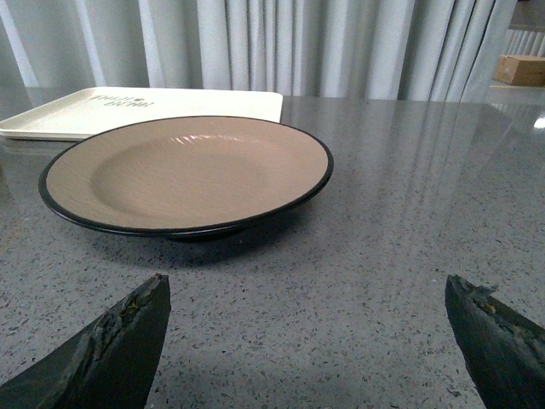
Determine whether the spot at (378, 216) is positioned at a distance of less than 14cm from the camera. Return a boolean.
False
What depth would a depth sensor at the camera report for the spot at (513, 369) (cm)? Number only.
7.4
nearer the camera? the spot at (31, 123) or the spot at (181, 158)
spot at (181, 158)
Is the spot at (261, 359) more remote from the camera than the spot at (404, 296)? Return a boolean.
False
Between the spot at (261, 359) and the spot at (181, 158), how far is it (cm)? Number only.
22.4
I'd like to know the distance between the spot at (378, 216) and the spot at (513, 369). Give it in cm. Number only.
22.5
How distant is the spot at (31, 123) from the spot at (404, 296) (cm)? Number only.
56.1
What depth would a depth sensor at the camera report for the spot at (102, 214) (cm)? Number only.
20.6
